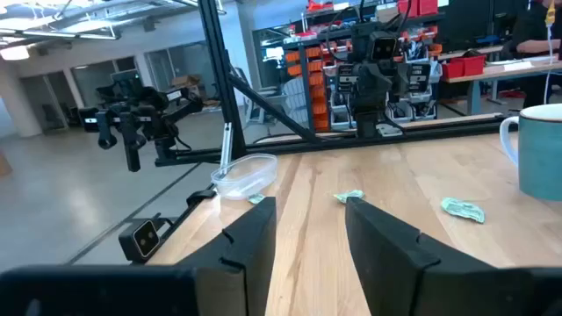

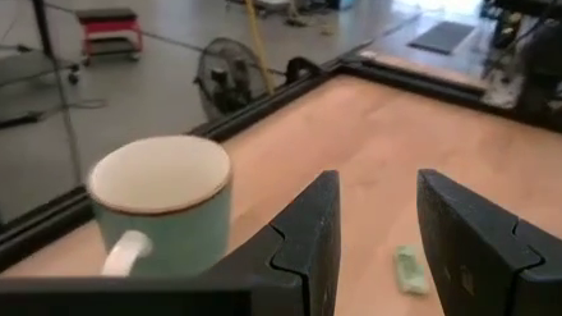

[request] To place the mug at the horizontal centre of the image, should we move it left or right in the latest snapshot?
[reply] right
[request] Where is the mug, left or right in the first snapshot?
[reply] right
